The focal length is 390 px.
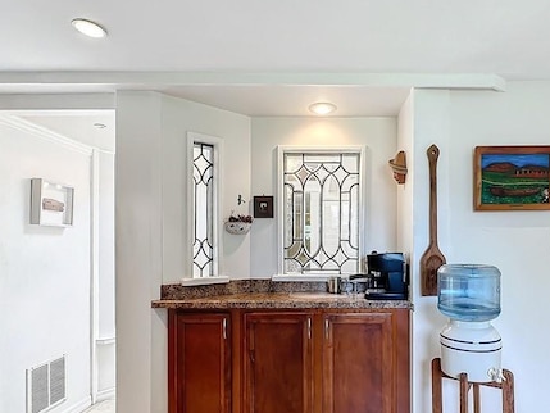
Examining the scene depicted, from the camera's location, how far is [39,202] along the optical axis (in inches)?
117

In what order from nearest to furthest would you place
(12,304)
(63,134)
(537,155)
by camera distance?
(537,155), (12,304), (63,134)

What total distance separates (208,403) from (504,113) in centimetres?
256

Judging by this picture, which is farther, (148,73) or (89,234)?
(89,234)

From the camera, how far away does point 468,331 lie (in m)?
1.76

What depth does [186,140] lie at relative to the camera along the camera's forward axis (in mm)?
2734

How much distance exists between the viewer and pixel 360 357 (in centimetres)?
231

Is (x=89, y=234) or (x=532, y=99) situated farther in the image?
(x=89, y=234)

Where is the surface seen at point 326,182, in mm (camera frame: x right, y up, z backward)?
(403, 173, -2998)

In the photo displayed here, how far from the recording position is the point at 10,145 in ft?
9.33

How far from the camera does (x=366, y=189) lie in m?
2.90

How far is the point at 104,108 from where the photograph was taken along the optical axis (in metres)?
2.67

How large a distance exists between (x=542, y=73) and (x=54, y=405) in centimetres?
404

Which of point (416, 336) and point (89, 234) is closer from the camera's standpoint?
point (416, 336)

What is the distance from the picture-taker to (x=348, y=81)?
2364 millimetres

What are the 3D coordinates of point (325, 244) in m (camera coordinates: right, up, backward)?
(0.39, -0.30, -2.96)

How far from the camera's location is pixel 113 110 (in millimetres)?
2688

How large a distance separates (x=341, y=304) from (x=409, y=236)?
0.60 metres

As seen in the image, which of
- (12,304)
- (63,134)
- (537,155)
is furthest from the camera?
(63,134)

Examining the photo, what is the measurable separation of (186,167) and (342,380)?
1716mm

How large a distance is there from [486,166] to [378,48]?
94 cm

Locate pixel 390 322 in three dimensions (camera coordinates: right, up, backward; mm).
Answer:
(719, -721, -2303)

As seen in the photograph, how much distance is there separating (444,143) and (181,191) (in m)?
1.70
